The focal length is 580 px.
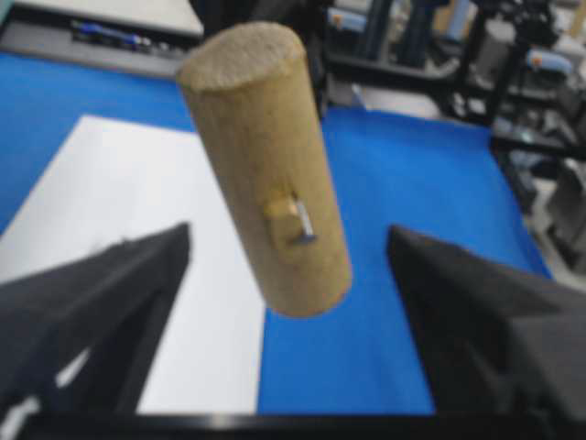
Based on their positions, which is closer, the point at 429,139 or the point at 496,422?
the point at 496,422

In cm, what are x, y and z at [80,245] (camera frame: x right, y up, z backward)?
(-17.6, -2.4, -50.3)

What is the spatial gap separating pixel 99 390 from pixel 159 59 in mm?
776

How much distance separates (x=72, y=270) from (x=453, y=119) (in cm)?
81.5

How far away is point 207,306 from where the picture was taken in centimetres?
47.5

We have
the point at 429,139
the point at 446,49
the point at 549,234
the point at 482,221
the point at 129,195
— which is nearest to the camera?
the point at 129,195

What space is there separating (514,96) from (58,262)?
2.360 ft

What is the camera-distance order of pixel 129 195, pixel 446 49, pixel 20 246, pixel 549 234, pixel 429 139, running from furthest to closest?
1. pixel 446 49
2. pixel 549 234
3. pixel 429 139
4. pixel 129 195
5. pixel 20 246

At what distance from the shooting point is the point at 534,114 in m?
0.93

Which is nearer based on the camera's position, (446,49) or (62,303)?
(62,303)

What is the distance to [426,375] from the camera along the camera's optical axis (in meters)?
0.13

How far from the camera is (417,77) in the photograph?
0.91 meters

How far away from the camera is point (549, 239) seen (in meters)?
2.02

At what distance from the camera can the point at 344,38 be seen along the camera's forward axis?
2.45m

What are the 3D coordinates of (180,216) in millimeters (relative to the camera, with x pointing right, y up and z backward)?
(-99, 0, -560)

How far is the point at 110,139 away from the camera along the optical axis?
2.104ft

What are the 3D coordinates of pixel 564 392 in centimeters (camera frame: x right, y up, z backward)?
(4.2, -2.7, -8.8)

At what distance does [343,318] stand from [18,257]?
0.28m

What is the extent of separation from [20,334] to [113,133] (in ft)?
1.94

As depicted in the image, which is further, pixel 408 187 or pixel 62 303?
pixel 408 187

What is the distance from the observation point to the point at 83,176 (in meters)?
0.58

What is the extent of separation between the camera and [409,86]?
36.12 inches

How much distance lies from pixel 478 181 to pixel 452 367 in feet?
2.08
